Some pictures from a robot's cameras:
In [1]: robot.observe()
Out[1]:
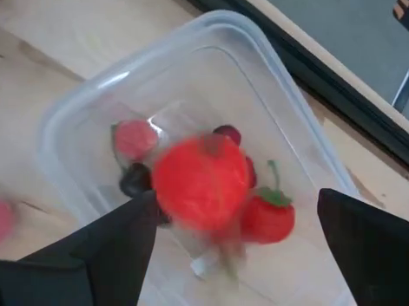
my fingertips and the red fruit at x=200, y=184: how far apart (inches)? 2.0 inches.
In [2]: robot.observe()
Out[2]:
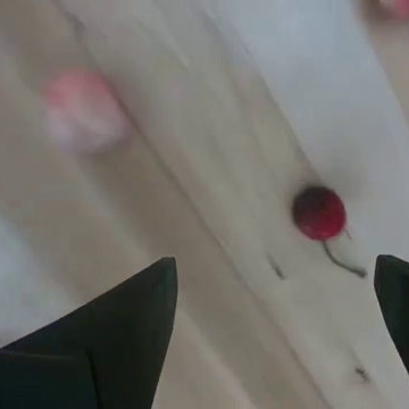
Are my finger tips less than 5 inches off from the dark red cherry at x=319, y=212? Yes.
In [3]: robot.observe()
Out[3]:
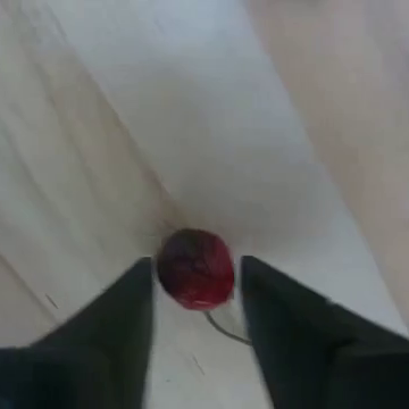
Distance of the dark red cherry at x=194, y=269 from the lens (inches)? 3.9 inches.
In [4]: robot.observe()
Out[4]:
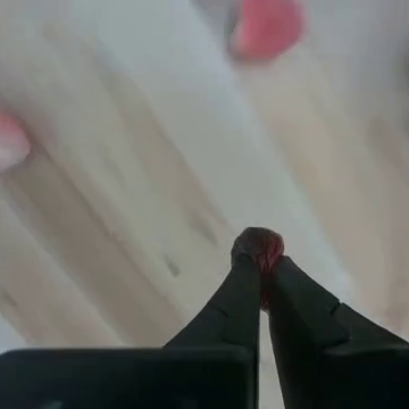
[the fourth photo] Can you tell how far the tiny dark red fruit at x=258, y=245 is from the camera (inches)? 4.3 inches.
